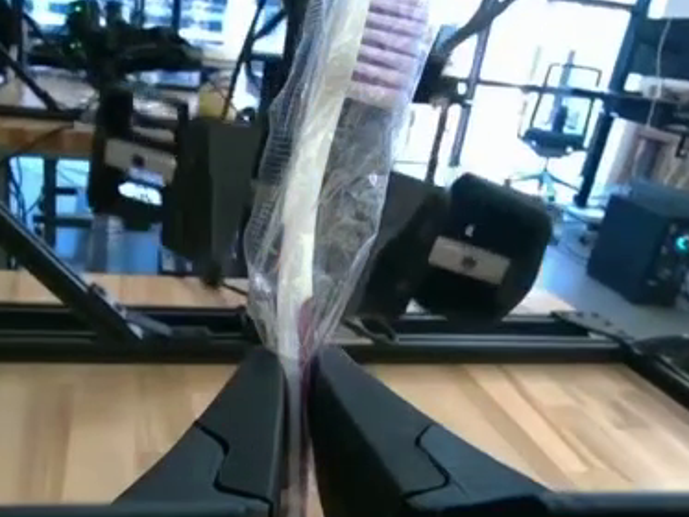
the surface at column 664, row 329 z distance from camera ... 3017 mm
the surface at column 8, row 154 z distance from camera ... 1268 mm
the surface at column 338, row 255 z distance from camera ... 99 mm
